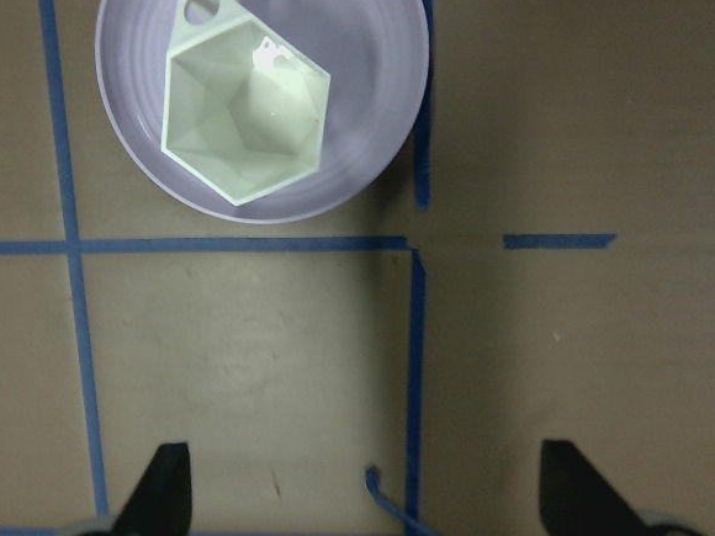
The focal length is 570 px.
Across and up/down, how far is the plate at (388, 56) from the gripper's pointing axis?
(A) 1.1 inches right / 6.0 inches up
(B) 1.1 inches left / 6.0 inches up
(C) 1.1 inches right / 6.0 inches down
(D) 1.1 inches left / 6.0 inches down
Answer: (A) 1.1 inches right / 6.0 inches up
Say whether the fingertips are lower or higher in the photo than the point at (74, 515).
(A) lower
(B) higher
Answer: (B) higher
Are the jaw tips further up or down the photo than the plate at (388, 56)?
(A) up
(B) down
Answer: (B) down
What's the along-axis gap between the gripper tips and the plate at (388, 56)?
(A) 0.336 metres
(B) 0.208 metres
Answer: (B) 0.208 metres
